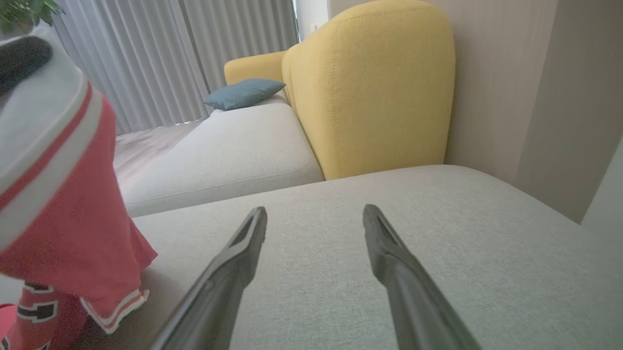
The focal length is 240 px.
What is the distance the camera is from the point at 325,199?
1.335 ft

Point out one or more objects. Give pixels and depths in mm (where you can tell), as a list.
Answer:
- grey seat (437, 253): 271 mm
- blue cushion (243, 92): 1616 mm
- hanging jersey (64, 204)
- yellow backrest (374, 87): 500 mm

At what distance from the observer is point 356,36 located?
1.529 feet

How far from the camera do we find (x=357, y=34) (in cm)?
46.5

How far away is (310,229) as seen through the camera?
13.11 inches

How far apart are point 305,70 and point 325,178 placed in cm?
35.5

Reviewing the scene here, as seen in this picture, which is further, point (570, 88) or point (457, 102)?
point (457, 102)

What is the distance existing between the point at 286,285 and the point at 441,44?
549 millimetres

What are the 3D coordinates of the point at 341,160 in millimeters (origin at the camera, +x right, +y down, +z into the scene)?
(73, -84, 593)

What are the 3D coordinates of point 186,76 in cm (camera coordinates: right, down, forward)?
(-172.7, -163.3, 325.2)

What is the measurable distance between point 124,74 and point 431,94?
4.08m

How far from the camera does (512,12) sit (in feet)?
1.25

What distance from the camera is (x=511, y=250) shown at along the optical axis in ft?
0.86

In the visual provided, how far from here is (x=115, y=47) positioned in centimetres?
298.0

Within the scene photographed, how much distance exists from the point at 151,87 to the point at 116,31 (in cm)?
72.5

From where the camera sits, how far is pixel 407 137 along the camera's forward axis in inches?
22.10

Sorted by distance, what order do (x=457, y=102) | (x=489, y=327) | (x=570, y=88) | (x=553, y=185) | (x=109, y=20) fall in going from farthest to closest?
(x=109, y=20) → (x=457, y=102) → (x=553, y=185) → (x=570, y=88) → (x=489, y=327)

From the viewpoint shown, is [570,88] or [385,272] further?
[570,88]
